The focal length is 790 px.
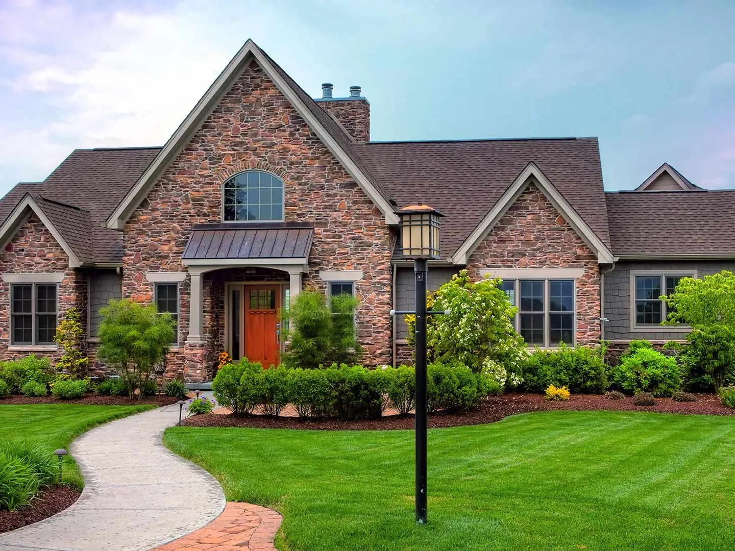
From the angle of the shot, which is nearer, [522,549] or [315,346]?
[522,549]

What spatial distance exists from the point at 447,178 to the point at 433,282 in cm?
448

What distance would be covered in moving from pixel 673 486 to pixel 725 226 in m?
14.7

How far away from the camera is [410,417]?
15.0 m

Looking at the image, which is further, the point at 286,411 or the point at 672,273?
the point at 672,273

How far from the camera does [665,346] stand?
20.3 meters

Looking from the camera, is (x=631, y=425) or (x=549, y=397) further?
(x=549, y=397)

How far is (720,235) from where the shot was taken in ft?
70.0

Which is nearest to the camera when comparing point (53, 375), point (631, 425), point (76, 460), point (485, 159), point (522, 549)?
point (522, 549)

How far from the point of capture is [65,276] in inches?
858

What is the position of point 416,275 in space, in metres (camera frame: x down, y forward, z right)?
(0.00, 7.72, 0.48)

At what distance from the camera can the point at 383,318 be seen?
2025cm

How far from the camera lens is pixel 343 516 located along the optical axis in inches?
307

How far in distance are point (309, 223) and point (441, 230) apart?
13.3 ft

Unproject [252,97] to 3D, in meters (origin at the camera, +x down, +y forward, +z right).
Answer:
(-4.69, 20.91, -3.03)

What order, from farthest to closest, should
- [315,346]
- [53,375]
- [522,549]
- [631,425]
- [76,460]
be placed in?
[53,375] → [315,346] → [631,425] → [76,460] → [522,549]

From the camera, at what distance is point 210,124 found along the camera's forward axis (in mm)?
21019

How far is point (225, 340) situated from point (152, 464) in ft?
34.0

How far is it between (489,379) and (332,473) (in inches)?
266

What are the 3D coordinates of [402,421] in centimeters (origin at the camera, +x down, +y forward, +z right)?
(270, 1454, 66)

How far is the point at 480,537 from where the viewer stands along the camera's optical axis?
7.10 metres

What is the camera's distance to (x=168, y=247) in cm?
2108

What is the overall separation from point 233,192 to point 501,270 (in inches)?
291
